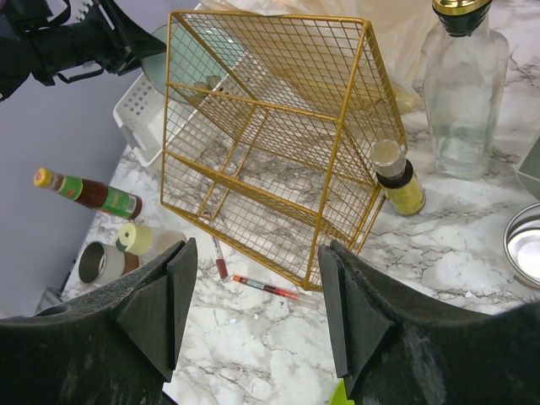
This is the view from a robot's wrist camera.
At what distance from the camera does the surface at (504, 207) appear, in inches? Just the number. 14.8
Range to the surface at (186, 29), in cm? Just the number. 41.6
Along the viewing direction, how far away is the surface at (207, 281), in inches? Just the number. 21.5
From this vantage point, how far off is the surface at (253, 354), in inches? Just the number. 18.6
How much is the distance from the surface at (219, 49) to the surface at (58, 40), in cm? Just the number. 23.5
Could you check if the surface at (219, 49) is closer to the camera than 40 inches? yes
